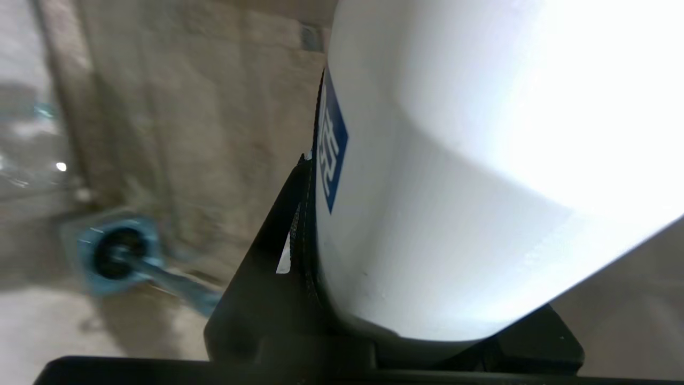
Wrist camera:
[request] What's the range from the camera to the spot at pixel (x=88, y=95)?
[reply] 23.0 in
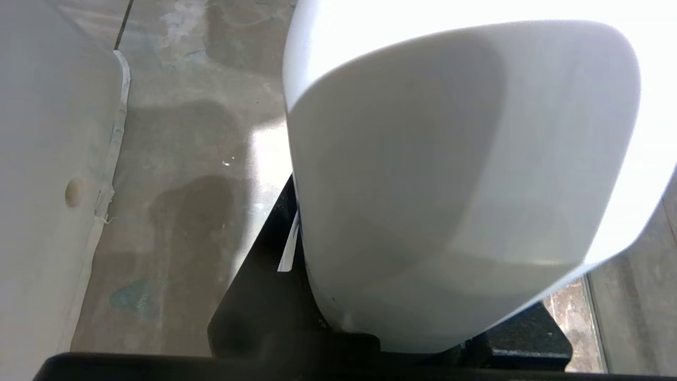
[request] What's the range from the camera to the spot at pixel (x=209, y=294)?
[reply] 9.4 in
